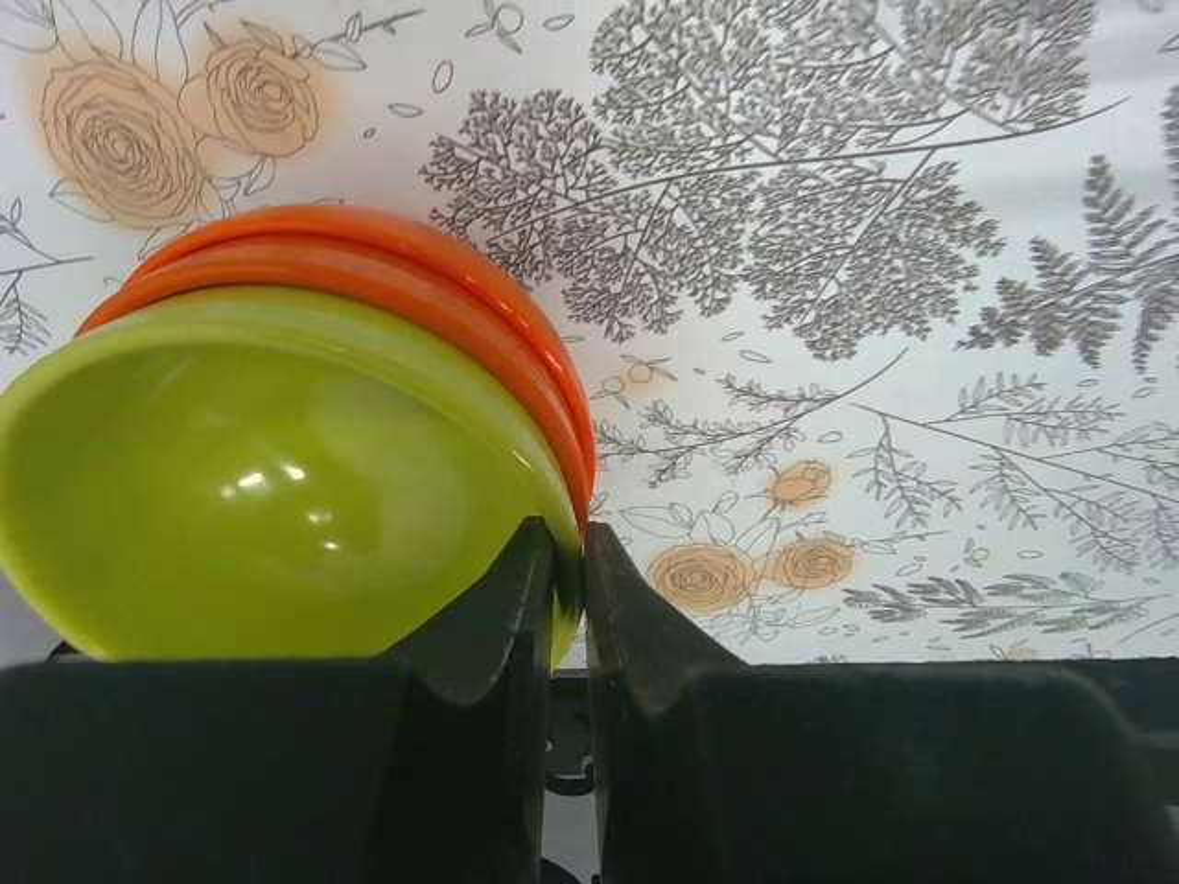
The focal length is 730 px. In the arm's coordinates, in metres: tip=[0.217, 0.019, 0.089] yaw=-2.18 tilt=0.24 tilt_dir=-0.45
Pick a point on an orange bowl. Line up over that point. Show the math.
Orange bowl: at (365, 275)
Spot straight below the gripper: (568, 536)
Gap right in the image: about -0.037 m
Gap up in the image: about 0.052 m
Image right, in the arm's axes = (cos(yaw), sin(yaw)) = (cos(-2.18), sin(-2.18)) = (-0.572, -0.820)
Image up, in the arm's axes = (-sin(yaw), cos(yaw)) = (0.820, -0.572)
Move = gap right * image right + gap up * image up = -0.037 * (-0.572, -0.820) + 0.052 * (0.820, -0.572) = (0.064, 0.001) m
Target = tip + move = (0.217, 0.019) + (0.064, 0.001) = (0.281, 0.020) m
Length of the move = sqrt(0.064^2 + 0.001^2) = 0.064 m
Lined up already (within 0.02 m)? 0.064 >= 0.02, so no
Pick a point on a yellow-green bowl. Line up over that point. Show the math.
Yellow-green bowl: at (251, 470)
Spot straight below the gripper: (568, 536)
Gap right in the image: about -0.078 m
Gap up in the image: about -0.005 m, after correcting for the viewing angle (in raw pixels, the point is above the landing spot)
Image right, in the arm's axes = (cos(yaw), sin(yaw)) = (cos(-2.18), sin(-2.18)) = (-0.572, -0.820)
Image up, in the arm's axes = (-sin(yaw), cos(yaw)) = (0.820, -0.572)
Move = gap right * image right + gap up * image up = -0.078 * (-0.572, -0.820) + (-0.005) * (0.820, -0.572) = (0.041, 0.067) m
Target = tip + move = (0.217, 0.019) + (0.041, 0.067) = (0.258, 0.086) m
Length of the move = sqrt(0.041^2 + 0.067^2) = 0.079 m
Lined up already (within 0.02 m)? 0.079 >= 0.02, so no
